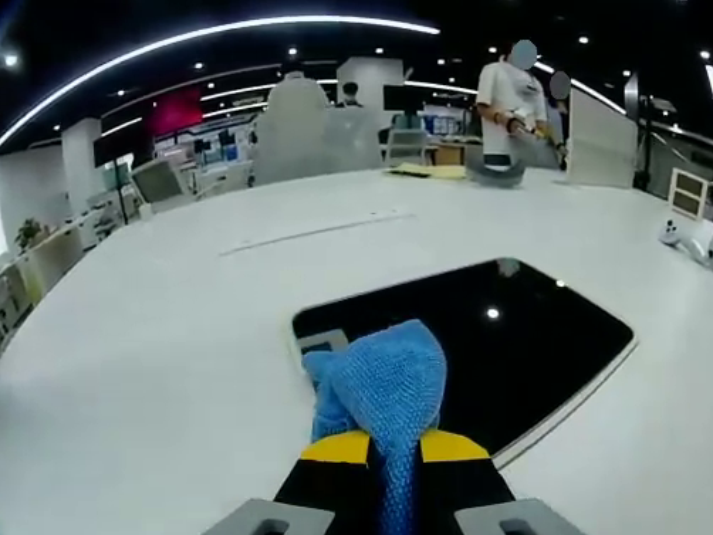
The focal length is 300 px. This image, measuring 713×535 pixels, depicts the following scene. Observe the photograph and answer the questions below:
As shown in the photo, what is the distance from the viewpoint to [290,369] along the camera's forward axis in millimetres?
176

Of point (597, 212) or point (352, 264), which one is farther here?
point (597, 212)

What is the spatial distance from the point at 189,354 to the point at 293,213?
0.366 metres

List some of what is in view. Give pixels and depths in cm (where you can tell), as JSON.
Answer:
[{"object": "dark rectangular mirror", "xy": [512, 335]}, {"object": "blue cleaning cloth", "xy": [381, 392], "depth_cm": 11.1}, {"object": "white table", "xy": [142, 363], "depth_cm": 18.6}]

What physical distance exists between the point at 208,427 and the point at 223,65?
6.209m

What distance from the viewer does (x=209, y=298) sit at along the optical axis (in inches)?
10.68

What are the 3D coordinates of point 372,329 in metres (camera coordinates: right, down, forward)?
(0.011, 0.041, 0.196)

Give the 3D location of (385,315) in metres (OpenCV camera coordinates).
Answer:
(0.021, 0.034, 0.211)

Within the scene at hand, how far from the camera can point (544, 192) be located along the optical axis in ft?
2.154

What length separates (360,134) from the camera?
3.487 feet

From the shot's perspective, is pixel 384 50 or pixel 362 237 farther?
pixel 384 50

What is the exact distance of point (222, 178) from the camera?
2.391 metres

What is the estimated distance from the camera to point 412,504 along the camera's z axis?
67 millimetres

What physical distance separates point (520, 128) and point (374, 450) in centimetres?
151.8

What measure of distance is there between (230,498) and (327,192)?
0.653 meters

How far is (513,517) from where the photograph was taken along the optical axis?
1.68 inches

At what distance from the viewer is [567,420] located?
4.49 inches

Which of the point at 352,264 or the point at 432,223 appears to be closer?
the point at 352,264
